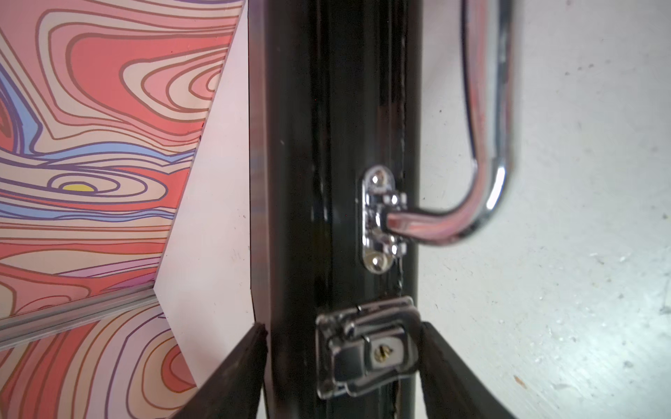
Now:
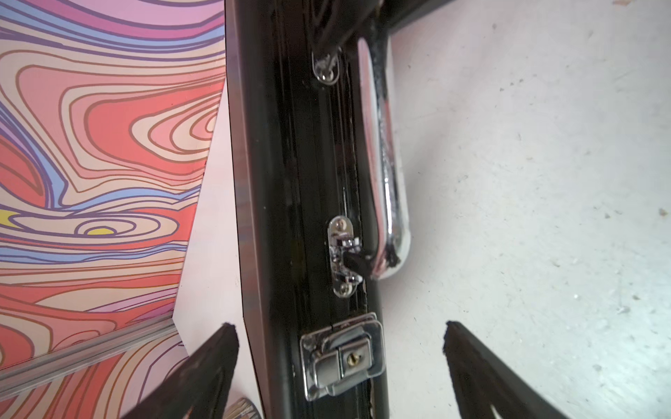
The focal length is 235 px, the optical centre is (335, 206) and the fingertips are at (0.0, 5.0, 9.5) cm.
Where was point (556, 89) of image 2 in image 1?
[630, 78]
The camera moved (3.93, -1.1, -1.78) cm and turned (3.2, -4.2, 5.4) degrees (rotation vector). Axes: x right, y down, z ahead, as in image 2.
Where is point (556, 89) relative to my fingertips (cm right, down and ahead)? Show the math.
In image 1: (630, 78)
Lens distortion: small
Corrected for the turn = (630, 78) rotated by (-3.2, 4.2, -5.4) degrees = (653, 53)
Parallax in x = 653 - 556 = 97 px
Pixels from centre = 653 - 335 = 318 px
Depth = (focal length * move right - pixels from centre * move ahead) / parallax = (235 * 3.93 - 318 * (-1.78)) / 97 = (923.55 - (-566.04)) / 97 = 1489.59 / 97 = 15.4 cm
Right of the camera: about 14.5 cm
Down from the camera: about -7.2 cm
From the fingertips = (right, down, depth) - fingertips = (14.5, -7.2, 15.4) - (0.0, 5.0, 9.5) = (14.5, -12.2, 5.9) cm
Is that point where the fingertips would close? no
